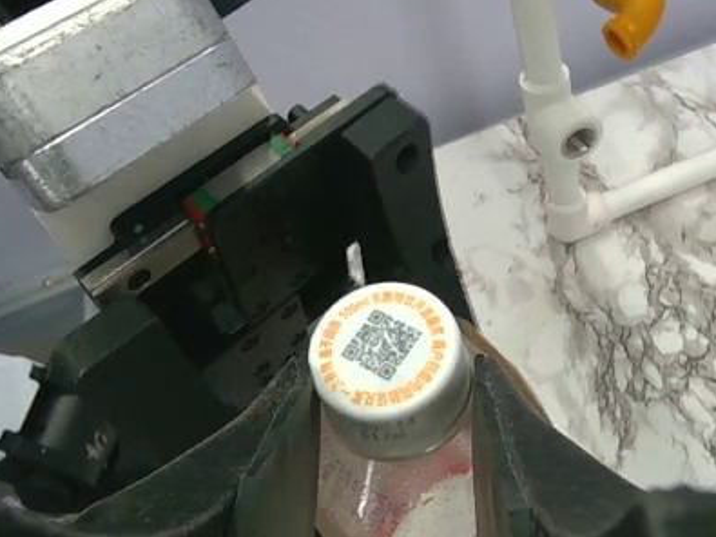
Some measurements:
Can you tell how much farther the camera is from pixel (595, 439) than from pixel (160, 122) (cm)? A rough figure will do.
36
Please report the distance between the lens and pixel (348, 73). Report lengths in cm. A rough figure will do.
68
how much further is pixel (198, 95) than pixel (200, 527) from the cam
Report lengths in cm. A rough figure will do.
6
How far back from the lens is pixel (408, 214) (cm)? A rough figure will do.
19
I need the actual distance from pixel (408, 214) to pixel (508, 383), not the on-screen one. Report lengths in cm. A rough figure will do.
8
